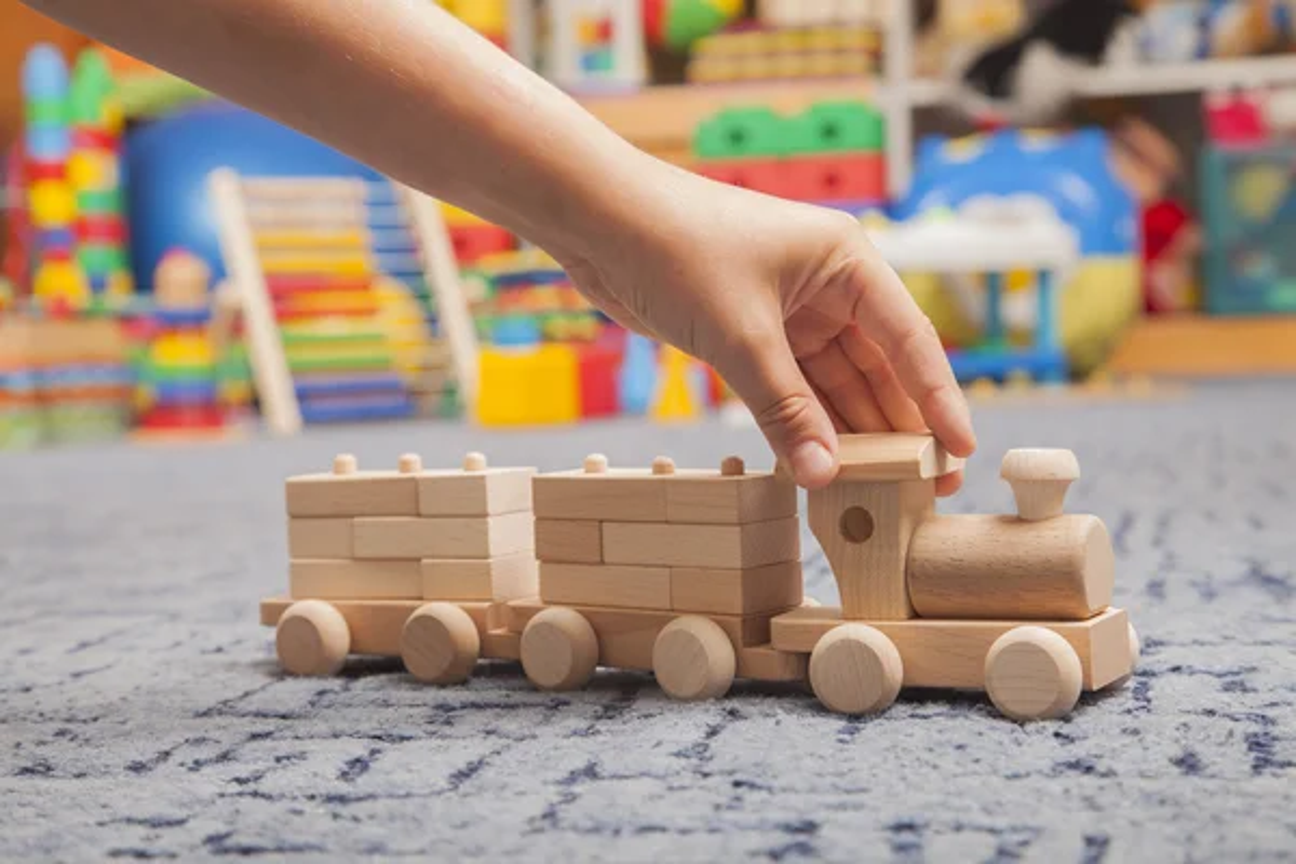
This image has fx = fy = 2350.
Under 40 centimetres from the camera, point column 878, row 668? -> no
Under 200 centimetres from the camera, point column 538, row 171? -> yes
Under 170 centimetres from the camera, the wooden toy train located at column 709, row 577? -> yes
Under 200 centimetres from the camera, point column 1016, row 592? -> yes
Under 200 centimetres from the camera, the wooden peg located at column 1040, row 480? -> yes
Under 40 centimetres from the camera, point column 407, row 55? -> no
